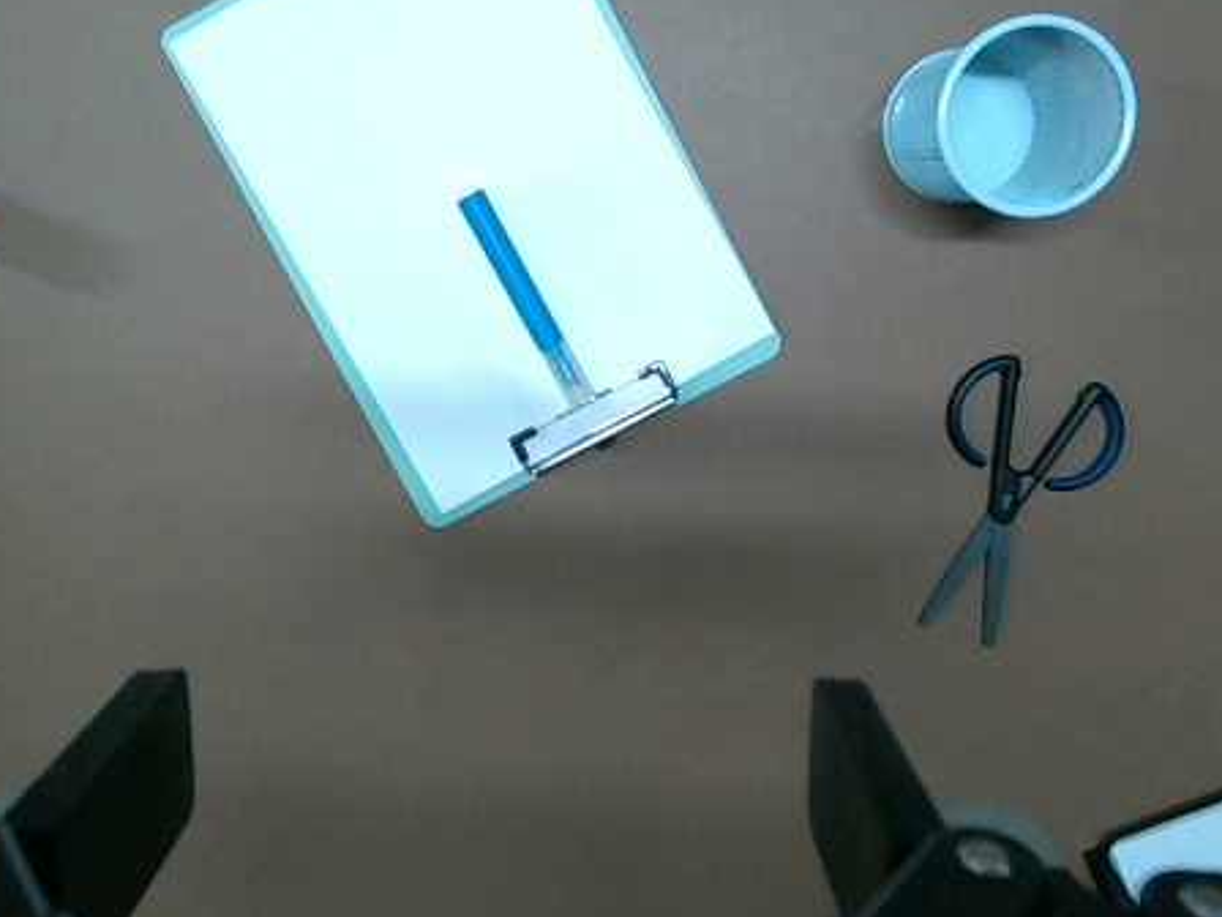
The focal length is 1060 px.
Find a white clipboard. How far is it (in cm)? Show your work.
Location: (383, 72)
Edge pixels: (295, 287), (657, 90)
Span in pixels = sqrt((657 - 295)**2 + (287 - 90)**2) = 412 px
Actual span ~ 22.4 cm
Distance = focal length * actual span / span in pixels = 1060 * 22.4 / 412 = 57.6 cm
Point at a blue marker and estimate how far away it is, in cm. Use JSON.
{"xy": [511, 277], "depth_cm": 56.6}
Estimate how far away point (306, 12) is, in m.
0.56
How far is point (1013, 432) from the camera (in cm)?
58.2
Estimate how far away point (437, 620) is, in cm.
60.0
